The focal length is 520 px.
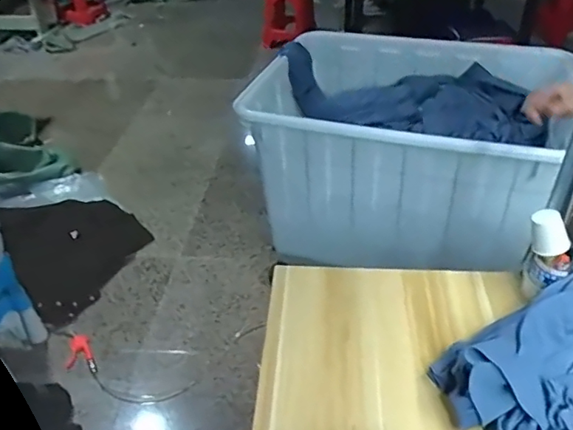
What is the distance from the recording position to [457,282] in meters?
0.990

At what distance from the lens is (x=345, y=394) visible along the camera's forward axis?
821 mm

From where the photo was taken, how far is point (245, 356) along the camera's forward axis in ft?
5.498

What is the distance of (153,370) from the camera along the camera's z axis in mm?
1669

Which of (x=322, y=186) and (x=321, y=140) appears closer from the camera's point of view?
(x=321, y=140)

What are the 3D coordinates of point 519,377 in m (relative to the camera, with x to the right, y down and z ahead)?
(0.330, 0.231, 0.733)

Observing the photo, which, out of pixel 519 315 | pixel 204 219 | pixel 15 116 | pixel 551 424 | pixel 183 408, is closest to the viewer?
pixel 551 424

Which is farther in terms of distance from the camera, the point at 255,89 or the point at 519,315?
the point at 255,89

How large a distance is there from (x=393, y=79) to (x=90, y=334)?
144.5 centimetres

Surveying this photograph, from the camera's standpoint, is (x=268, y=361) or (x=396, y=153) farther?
(x=396, y=153)

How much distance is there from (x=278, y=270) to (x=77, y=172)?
5.273ft

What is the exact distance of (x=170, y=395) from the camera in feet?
5.244

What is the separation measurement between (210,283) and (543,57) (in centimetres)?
137.3

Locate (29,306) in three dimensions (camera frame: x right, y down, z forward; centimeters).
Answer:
(-80.6, 28.6, 162.2)

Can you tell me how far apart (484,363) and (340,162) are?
837 mm

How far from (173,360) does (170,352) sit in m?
0.037

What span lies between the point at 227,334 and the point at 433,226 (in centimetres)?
76.4

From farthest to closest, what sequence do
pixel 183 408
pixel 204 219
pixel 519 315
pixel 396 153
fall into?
pixel 204 219 > pixel 183 408 > pixel 396 153 > pixel 519 315

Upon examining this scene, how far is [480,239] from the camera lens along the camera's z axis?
4.894 ft

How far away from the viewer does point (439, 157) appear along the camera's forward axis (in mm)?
1358

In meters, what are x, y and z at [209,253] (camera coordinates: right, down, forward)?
(-0.311, 0.153, 2.084)

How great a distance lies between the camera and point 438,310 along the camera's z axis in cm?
94.8

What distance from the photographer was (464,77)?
182.5 centimetres
